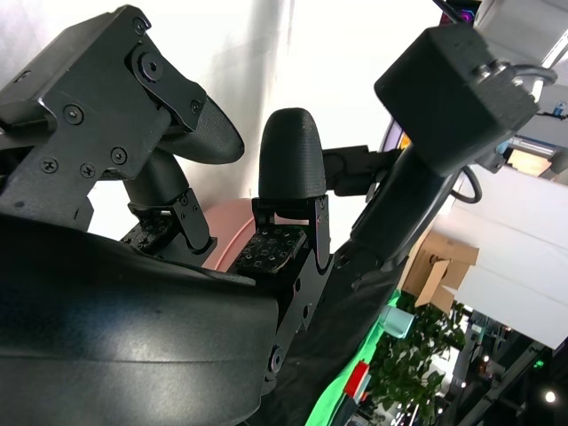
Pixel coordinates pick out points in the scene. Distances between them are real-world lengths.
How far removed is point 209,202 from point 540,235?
7.135 ft

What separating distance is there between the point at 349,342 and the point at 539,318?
172.7 centimetres

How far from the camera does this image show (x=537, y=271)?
6.516 feet

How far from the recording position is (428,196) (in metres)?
0.232

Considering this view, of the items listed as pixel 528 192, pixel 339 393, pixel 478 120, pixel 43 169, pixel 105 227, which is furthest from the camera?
pixel 528 192

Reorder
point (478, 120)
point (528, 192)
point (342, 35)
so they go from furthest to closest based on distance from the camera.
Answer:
point (528, 192) > point (342, 35) > point (478, 120)

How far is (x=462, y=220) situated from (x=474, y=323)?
10.190 feet

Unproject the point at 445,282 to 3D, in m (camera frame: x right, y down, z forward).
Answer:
(0.976, 0.417, 2.142)

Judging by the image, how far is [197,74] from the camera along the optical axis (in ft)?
0.766

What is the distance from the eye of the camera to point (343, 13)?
1.233ft

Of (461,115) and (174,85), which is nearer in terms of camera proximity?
(174,85)

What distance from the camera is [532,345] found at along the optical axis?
13.741ft

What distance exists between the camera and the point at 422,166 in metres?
0.230

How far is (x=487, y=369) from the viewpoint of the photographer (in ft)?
14.989

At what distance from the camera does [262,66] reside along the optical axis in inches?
11.46

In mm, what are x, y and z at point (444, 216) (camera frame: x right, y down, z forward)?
(953, 7, 2108)

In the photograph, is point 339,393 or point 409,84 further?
point 339,393

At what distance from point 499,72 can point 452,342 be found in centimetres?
407.1

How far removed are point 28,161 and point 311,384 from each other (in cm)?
99.7

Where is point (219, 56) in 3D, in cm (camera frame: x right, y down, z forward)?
(-4.7, -11.2, 24.5)

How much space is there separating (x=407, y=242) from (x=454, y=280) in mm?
2134

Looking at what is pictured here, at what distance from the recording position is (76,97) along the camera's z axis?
66mm

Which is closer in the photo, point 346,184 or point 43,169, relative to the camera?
point 43,169
